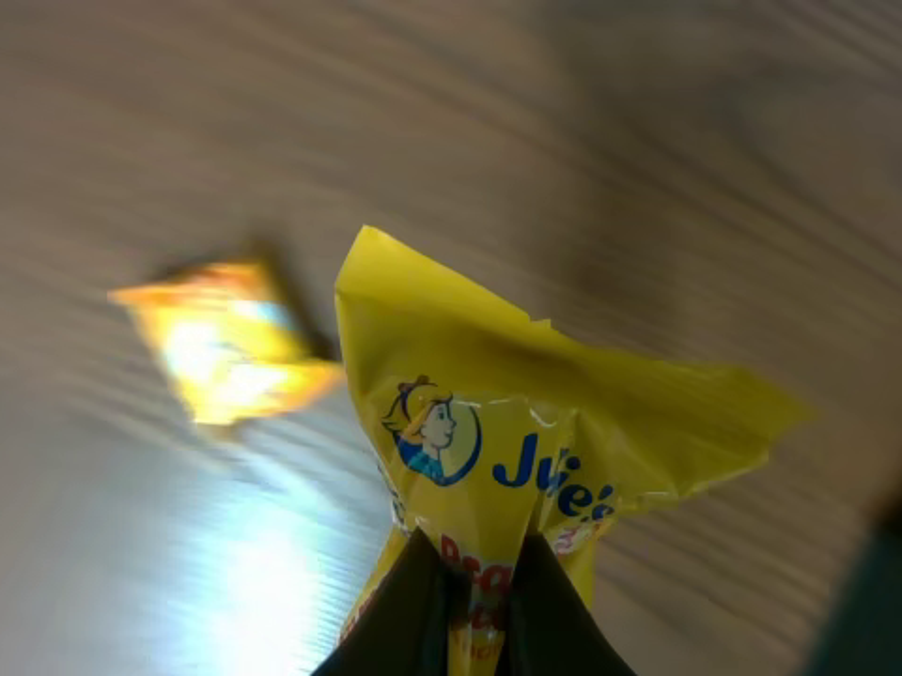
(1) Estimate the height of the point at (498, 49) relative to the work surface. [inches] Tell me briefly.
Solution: It's 0.0 in up.
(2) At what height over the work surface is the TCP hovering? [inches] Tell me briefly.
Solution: The drop is 7.7 in.
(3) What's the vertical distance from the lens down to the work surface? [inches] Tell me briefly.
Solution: It's 11.3 in up.
